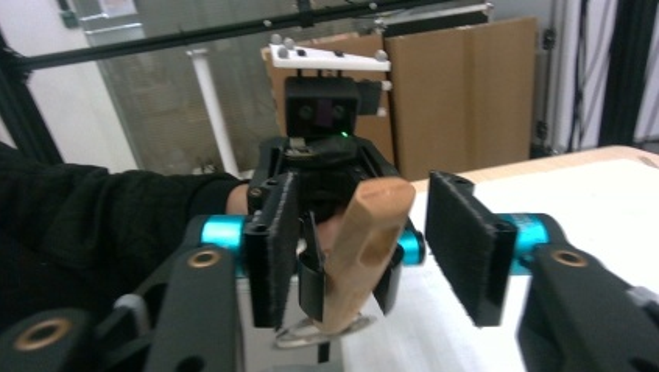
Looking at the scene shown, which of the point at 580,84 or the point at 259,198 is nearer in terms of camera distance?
the point at 259,198

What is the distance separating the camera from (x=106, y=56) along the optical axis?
3.348ft

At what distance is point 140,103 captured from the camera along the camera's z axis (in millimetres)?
2258

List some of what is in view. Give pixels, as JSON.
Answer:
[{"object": "handle", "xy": [365, 234]}]

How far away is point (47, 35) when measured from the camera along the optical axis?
2.088 metres

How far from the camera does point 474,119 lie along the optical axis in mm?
1825

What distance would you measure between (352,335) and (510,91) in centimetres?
185.9

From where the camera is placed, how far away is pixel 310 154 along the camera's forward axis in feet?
0.668

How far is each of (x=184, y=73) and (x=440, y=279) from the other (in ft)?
7.621

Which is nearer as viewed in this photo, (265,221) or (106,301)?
(265,221)

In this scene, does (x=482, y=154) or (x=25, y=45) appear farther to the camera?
(x=25, y=45)

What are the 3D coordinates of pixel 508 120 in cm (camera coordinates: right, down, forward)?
(97.5, -35.7, 184.1)

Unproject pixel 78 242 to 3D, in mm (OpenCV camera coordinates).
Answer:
(-256, 57, 341)

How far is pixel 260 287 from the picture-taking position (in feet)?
0.251

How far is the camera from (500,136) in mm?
1870

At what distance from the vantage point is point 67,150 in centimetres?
218.5

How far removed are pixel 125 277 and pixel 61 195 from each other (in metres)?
0.108

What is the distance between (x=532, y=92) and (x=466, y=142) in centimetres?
41.8
